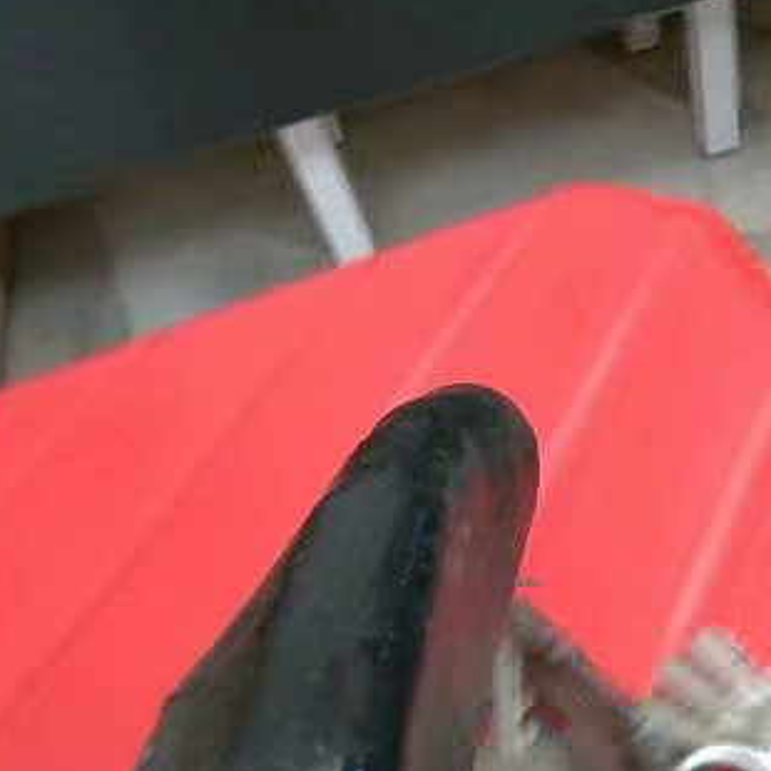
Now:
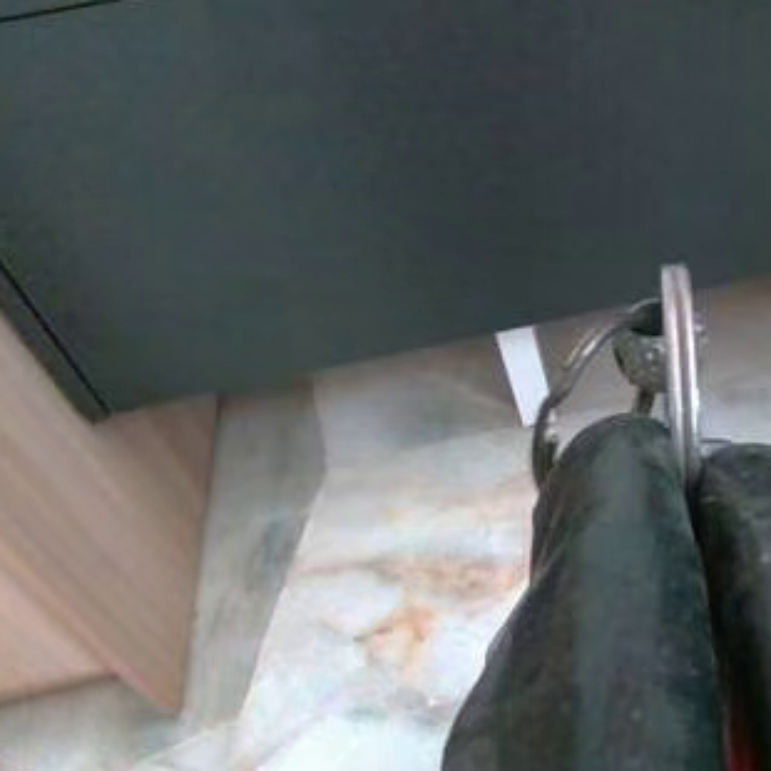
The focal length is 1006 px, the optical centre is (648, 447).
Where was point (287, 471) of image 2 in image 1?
[87, 356]
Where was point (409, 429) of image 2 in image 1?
[220, 290]
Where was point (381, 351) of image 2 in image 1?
[151, 159]
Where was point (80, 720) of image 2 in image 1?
out of view
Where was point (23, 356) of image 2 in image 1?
out of view
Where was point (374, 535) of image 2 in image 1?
hidden
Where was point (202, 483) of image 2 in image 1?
out of view
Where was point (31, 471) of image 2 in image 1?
out of view
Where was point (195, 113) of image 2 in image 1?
out of view
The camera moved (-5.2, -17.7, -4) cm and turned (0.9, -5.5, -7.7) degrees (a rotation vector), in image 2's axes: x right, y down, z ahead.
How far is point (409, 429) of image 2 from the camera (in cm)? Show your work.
In image 1: (220, 290)
Lens distortion: small
With the camera's turn undone = (220, 290) rotated by (-0.9, 5.5, 7.7) degrees = (353, 264)
Disparity in y = 264 - 429 = -165 px
Pixels from centre = 264 - 447 = -183 px
Depth = (focal length * move down - pixels from centre * move ahead) / disparity = (1006 * (-17.7) - (-183) * (-4)) / (-165) = (-17806.2 - 732) / (-165) = -18538.2 / (-165) = 112.4 cm
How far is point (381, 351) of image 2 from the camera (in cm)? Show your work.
In image 1: (151, 159)
Lens distortion: small
With the camera's turn undone = (151, 159) rotated by (-0.9, 5.5, 7.7) degrees = (307, 132)
Disparity in y = 132 - 351 = -219 px
Pixels from centre = 132 - 447 = -315 px
Depth = (focal length * move down - pixels from centre * move ahead) / disparity = (1006 * (-17.7) - (-315) * (-4)) / (-219) = (-17806.2 - 1260) / (-219) = -19066.2 / (-219) = 87.1 cm
